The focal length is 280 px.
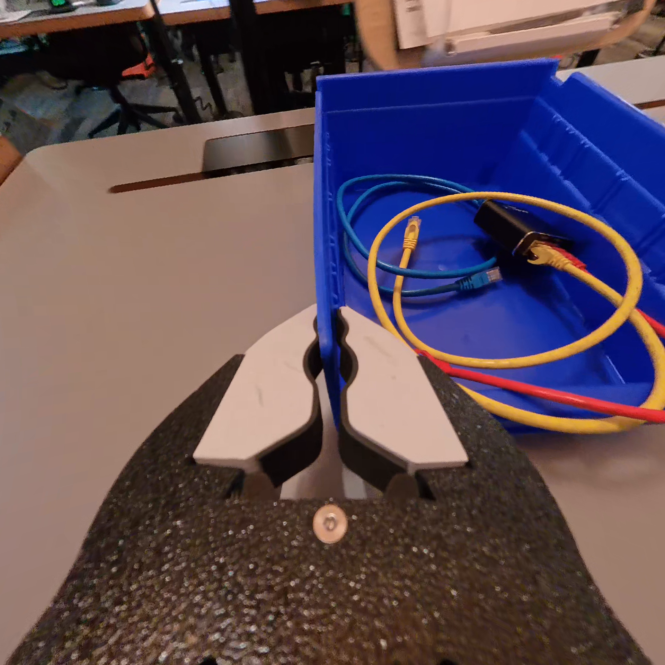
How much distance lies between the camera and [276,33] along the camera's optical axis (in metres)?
1.211

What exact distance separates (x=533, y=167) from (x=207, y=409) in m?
0.326

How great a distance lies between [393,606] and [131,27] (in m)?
1.991

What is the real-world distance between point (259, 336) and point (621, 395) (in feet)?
0.723

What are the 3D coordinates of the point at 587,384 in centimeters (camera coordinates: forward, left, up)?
(18.2, -16.6, -3.4)

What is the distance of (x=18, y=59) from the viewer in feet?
3.622

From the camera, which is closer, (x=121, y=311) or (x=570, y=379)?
(x=570, y=379)

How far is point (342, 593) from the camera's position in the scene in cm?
4.1

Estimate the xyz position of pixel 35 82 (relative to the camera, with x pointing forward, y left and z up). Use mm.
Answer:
(2880, 3062, 2576)

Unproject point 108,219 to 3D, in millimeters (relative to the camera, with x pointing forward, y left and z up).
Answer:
(325, 261, 132)

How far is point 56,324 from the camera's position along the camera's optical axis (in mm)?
244

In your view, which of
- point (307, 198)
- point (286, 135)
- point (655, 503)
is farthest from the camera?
point (286, 135)

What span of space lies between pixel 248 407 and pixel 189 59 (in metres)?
4.262

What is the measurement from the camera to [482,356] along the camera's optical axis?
19.9cm

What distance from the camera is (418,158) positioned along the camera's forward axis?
29.7cm

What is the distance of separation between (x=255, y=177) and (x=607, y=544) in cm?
44.8

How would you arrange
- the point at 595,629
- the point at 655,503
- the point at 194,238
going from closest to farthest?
the point at 595,629 → the point at 655,503 → the point at 194,238

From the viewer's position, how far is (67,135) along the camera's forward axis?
7.002 feet

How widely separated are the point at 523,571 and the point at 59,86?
170.40 inches

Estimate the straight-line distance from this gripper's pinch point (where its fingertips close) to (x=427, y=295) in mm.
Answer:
110

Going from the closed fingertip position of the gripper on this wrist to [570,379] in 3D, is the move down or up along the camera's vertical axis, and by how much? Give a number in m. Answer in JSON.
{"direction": "down", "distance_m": 0.042}

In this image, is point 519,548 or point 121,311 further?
point 121,311

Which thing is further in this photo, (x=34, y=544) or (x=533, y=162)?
(x=533, y=162)

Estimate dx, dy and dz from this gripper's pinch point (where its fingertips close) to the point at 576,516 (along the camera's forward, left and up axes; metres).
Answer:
(0.009, -0.134, -0.111)

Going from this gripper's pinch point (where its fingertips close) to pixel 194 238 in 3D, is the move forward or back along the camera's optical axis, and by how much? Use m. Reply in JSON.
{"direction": "forward", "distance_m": 0.155}

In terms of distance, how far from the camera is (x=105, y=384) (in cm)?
21.0

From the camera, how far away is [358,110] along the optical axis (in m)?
0.263
